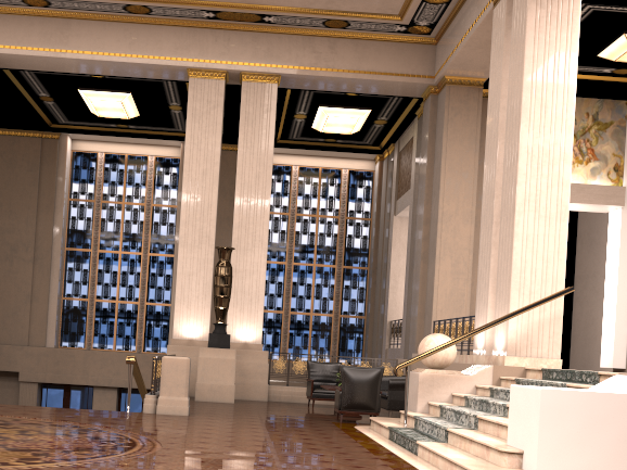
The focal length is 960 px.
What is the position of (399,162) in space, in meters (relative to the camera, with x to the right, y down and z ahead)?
(2.11, -1.76, 23.98)

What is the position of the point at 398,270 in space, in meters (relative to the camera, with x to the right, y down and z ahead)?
(2.09, 0.89, 23.69)

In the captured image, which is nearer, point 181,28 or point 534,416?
point 534,416

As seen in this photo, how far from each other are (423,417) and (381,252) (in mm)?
13955

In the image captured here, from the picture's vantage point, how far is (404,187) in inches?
907

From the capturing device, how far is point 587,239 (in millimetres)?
26061

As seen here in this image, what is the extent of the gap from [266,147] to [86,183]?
28.6 ft

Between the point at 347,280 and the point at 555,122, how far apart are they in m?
13.9

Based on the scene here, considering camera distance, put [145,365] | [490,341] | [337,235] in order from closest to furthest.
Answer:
[490,341]
[145,365]
[337,235]

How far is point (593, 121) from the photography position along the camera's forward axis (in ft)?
64.2

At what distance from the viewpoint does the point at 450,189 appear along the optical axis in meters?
18.4

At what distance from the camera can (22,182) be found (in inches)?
988

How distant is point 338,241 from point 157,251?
493 centimetres

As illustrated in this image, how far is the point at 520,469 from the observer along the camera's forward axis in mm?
7599

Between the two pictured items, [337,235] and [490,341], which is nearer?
[490,341]

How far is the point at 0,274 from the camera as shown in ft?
81.2

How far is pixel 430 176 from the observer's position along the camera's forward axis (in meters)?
19.1

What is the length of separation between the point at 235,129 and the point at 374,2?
700 centimetres

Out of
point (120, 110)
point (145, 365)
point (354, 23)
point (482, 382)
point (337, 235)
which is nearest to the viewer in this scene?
point (482, 382)

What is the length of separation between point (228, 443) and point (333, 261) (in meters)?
16.7

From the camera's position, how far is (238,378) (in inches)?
711

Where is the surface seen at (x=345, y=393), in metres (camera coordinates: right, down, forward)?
(0.46, 2.27, 13.62)

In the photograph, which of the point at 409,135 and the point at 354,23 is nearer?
the point at 354,23
